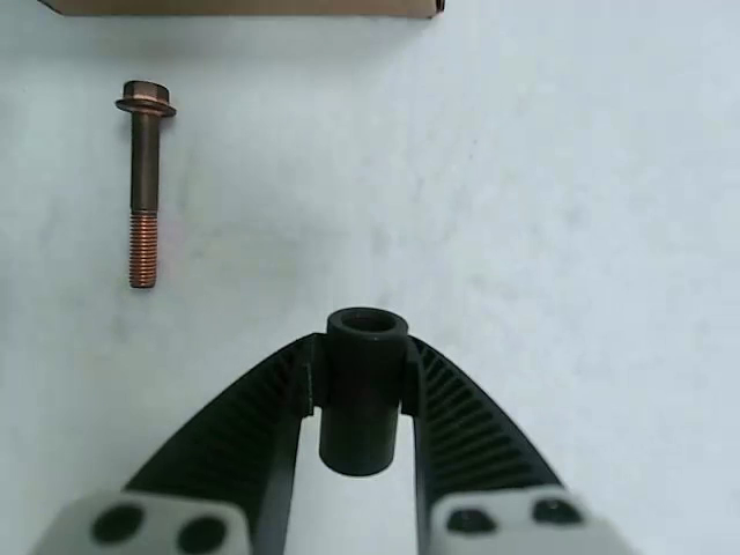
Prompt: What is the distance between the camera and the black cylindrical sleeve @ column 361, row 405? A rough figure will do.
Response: About 13 centimetres.

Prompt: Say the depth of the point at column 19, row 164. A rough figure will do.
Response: About 22 centimetres.

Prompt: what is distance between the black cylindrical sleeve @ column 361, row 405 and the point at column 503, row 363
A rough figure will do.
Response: About 8 centimetres.

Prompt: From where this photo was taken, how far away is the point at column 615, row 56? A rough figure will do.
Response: About 18 centimetres.

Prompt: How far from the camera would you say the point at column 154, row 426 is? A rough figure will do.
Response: About 21 centimetres.

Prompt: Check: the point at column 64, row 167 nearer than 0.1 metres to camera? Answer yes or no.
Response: No.

